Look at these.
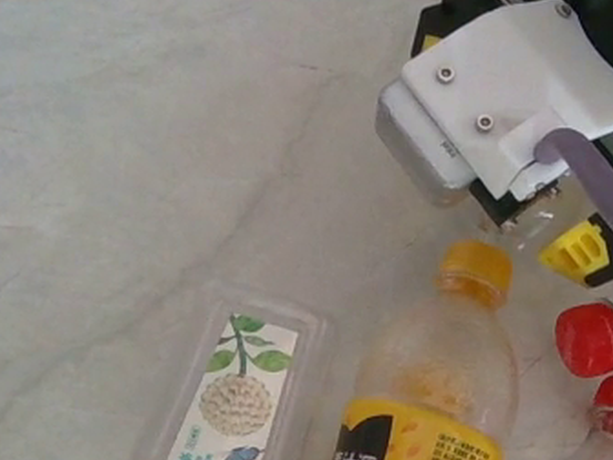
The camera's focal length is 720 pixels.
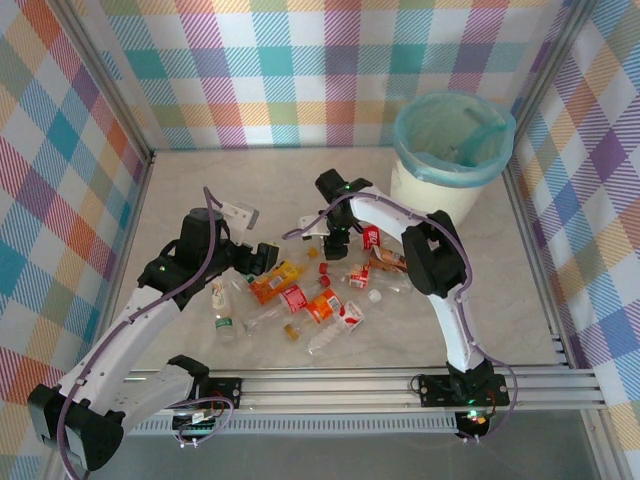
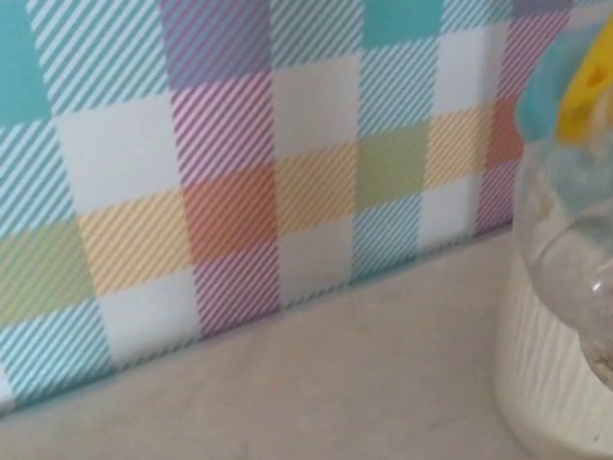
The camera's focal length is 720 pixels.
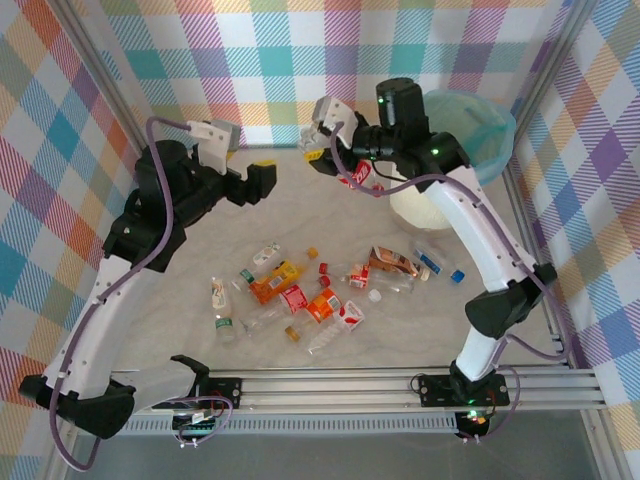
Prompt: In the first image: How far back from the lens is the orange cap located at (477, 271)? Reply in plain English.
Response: The z-distance from the camera to the orange cap located at (477, 271) is 11 in.

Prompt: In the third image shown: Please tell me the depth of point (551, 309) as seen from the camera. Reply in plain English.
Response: In camera coordinates, point (551, 309) has a depth of 7 in.

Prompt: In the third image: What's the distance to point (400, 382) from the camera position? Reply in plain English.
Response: From where the picture was taken, point (400, 382) is about 26 in away.

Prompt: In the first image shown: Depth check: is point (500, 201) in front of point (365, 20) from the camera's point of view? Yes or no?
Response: Yes

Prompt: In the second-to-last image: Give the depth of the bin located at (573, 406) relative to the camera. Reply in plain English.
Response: Seen from the camera, the bin located at (573, 406) lies at a depth of 21 in.

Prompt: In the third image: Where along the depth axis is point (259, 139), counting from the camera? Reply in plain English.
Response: The scene depth at point (259, 139) is 25 in.

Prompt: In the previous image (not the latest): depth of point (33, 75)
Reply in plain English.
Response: Point (33, 75) lies at roughly 20 in from the camera.

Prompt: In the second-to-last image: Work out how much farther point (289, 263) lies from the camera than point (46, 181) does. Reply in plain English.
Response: Along the optical axis, point (289, 263) lies beyond point (46, 181) by 7 in.

